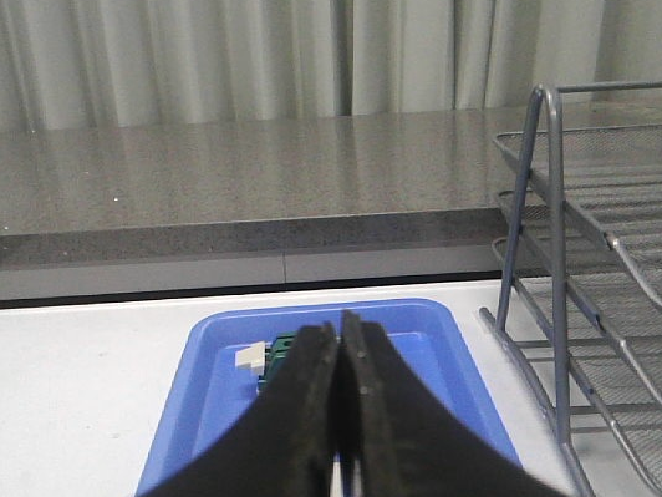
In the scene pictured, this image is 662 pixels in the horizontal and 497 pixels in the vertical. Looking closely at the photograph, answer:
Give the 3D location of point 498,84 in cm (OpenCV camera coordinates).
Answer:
(33.8, -33.2, 122.0)

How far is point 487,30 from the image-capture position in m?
1.180

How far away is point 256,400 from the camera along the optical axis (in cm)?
8.8

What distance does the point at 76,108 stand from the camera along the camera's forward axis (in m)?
1.254

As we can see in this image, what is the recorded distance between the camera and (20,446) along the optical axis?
0.526 m

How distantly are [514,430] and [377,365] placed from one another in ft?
1.482

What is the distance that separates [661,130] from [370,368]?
25.68 inches

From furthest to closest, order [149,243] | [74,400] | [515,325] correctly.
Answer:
[149,243], [515,325], [74,400]

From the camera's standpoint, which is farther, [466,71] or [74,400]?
[466,71]

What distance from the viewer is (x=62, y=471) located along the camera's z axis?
49.5 cm

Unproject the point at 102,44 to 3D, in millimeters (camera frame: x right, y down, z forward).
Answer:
(-441, -395, 1178)

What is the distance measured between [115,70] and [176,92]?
12.0cm

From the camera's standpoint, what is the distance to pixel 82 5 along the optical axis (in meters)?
1.175

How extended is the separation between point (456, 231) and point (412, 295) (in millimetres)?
93

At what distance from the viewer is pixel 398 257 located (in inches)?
29.37

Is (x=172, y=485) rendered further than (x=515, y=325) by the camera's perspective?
No

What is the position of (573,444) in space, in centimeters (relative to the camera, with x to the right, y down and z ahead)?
(19.0, 15.3, 48.8)

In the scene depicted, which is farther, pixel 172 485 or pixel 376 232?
pixel 376 232

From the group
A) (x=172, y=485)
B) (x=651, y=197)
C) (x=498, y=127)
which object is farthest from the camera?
(x=498, y=127)

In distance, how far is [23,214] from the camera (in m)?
0.778

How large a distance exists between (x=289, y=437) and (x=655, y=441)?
48.2cm

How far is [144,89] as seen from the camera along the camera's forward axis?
123.1 cm

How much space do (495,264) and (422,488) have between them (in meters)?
0.714
